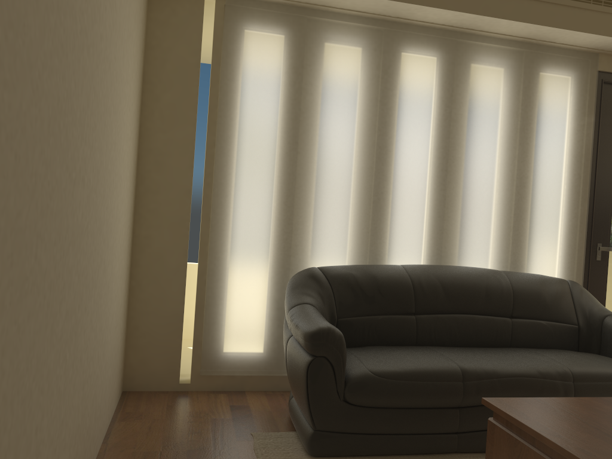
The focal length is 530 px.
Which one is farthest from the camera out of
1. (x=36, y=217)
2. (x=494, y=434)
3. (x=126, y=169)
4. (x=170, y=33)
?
(x=170, y=33)

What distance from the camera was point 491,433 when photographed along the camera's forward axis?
2.10 metres

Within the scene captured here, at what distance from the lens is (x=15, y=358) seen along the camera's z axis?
1157 millimetres

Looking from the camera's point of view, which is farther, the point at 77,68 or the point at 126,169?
the point at 126,169

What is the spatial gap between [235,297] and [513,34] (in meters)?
2.71

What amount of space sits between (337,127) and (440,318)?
1433mm

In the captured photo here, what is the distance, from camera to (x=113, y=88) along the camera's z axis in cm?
224

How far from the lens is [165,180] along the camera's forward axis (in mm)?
3404

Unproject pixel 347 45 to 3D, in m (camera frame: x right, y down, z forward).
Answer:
(0.28, -1.26, 3.62)

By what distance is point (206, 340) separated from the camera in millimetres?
3461

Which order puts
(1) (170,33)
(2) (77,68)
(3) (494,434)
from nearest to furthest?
(2) (77,68), (3) (494,434), (1) (170,33)

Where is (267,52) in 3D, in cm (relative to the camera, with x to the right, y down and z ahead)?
(-25, -117, 350)

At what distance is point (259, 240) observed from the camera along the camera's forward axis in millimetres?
3520

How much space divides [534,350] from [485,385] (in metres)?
0.68

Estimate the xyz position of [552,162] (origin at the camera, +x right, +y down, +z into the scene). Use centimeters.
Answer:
(185, -50, 398)

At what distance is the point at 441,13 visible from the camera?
353 centimetres

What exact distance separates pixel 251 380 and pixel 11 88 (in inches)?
112

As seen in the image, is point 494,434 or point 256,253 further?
point 256,253

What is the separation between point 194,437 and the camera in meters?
2.74

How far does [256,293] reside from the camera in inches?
139

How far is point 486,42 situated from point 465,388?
249cm

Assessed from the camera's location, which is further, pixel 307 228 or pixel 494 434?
pixel 307 228

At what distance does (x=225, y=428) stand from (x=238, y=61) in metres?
2.26
